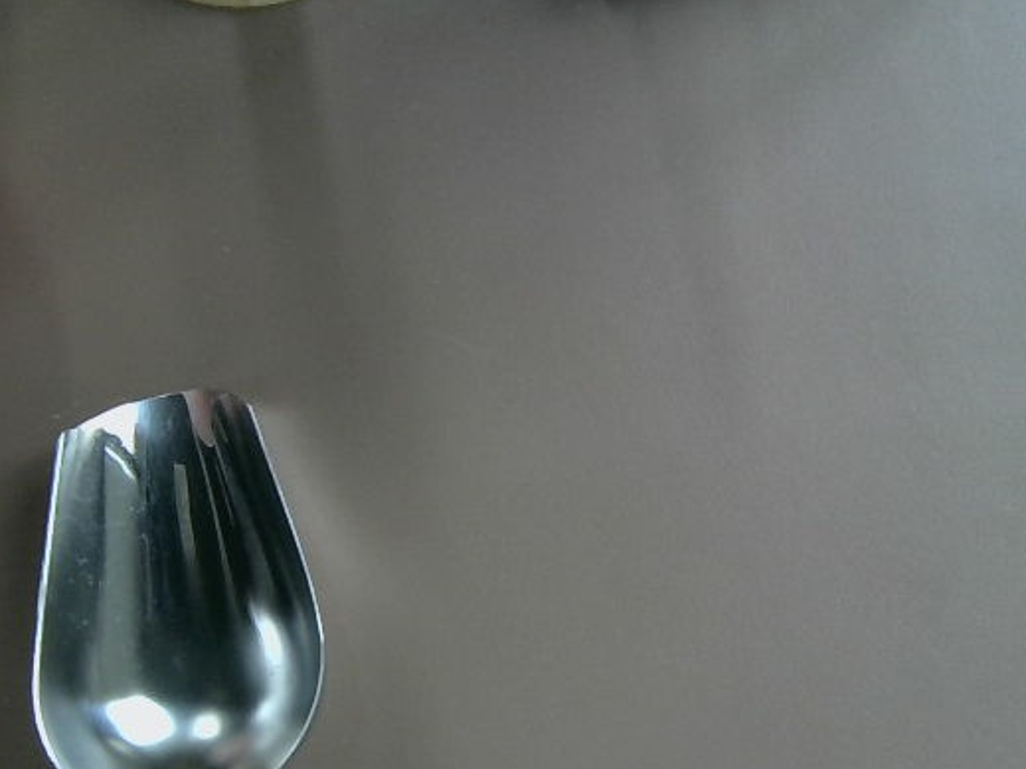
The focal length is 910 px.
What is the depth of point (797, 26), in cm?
36.1
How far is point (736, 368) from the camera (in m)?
0.356
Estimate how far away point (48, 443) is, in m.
0.349
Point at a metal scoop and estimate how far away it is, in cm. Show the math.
Pixel: (178, 633)
Opposite edges: (34, 659), (321, 659)
Size in pixels = 321 - 34 = 287 px
Actual size ≈ 9.8 cm
Depth = focal length * actual size / size in pixels = 910 * 9.8 / 287 = 31.1 cm
